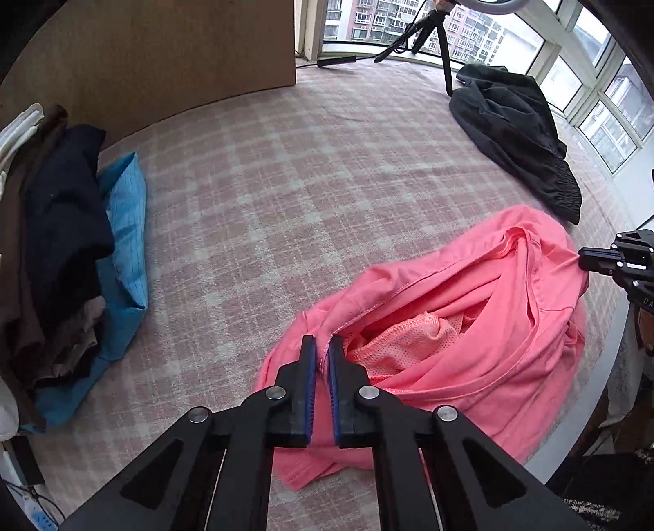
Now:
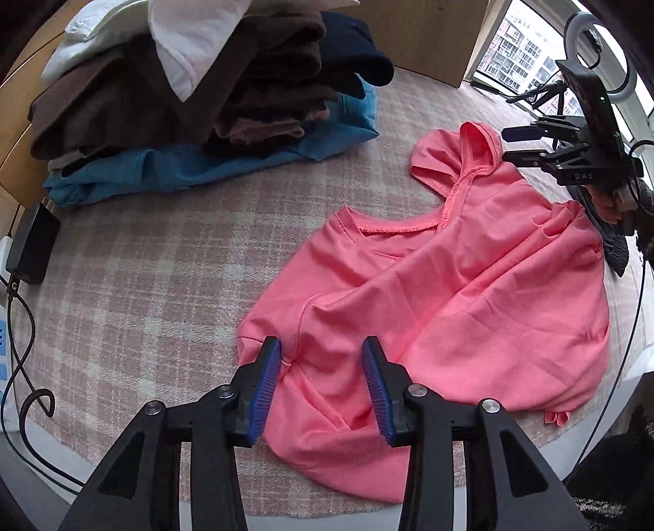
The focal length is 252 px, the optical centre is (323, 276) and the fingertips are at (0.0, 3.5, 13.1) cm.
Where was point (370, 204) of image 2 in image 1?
[172, 394]
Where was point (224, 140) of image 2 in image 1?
[58, 377]
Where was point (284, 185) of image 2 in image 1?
[112, 397]
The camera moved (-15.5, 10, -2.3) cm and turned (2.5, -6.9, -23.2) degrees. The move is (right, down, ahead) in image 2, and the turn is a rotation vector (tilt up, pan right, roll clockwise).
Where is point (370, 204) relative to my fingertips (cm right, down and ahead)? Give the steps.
In image 1: (172, 394)
Lens distortion: too large to triangulate
Depth by eye ~ 17.9 cm
Right of the camera ~ 3.5 cm
Down from the camera ~ -5.4 cm
Offset = (right, down, depth) - fingertips = (3.5, -5.4, 17.9) - (0.0, 3.5, 13.1) = (3.5, -8.9, 4.8) cm
Between the fingers? no
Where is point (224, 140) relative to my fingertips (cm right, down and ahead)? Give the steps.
In image 1: (58, 377)
Lens distortion: too large to triangulate
Depth by eye ~ 15.7 cm
Right of the camera ~ -7.4 cm
Down from the camera ~ -10.1 cm
Offset = (right, down, depth) - fingertips = (-7.4, -10.1, 15.7) - (0.0, 3.5, 13.1) = (-7.4, -13.6, 2.6) cm
Between the fingers? no
